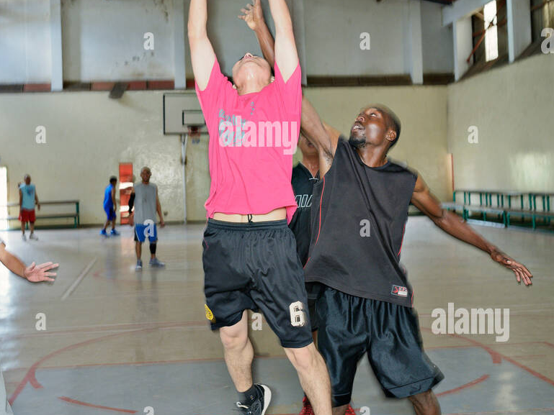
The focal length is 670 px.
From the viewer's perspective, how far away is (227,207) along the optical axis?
3207 millimetres

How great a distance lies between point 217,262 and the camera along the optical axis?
3.20m

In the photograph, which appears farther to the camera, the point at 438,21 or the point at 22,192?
the point at 438,21

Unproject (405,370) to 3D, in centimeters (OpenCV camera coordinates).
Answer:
(59, 74, 313)

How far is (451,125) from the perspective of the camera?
78.6ft

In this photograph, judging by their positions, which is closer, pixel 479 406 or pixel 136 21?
pixel 479 406

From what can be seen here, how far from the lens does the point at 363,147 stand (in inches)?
133

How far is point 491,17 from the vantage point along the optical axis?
70.9ft

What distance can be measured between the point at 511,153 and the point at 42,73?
604 inches

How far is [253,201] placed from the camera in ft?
10.3

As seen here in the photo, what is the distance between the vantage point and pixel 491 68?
68.2ft

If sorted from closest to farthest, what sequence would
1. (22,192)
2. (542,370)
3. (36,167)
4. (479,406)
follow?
(479,406) < (542,370) < (22,192) < (36,167)

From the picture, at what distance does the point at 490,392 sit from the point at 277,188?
235cm

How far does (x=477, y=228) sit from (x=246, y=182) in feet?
56.4

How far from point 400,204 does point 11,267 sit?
1940mm

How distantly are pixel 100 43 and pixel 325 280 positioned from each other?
21.3 m

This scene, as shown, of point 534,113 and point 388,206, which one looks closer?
point 388,206

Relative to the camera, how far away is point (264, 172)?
3171 millimetres

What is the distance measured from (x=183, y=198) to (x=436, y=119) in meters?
9.50

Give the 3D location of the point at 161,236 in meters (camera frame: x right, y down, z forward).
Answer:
(-3.09, 0.78, 17.93)

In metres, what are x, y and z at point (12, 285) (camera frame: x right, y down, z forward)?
(-3.98, 1.17, 10.04)

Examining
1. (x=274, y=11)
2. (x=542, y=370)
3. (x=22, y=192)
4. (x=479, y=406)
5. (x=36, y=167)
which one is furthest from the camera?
(x=36, y=167)

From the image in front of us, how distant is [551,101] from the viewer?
17409 mm
